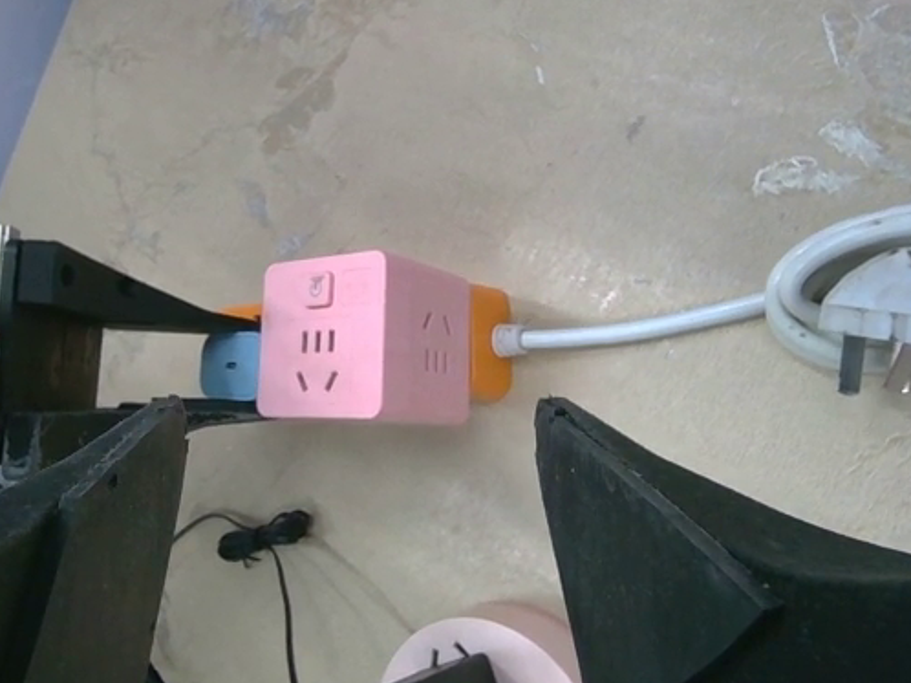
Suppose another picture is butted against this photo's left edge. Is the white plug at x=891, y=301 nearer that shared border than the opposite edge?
No

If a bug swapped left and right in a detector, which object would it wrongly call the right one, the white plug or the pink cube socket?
The pink cube socket

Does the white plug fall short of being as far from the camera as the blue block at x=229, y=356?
Yes

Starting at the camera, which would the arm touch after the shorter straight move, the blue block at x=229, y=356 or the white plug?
The white plug

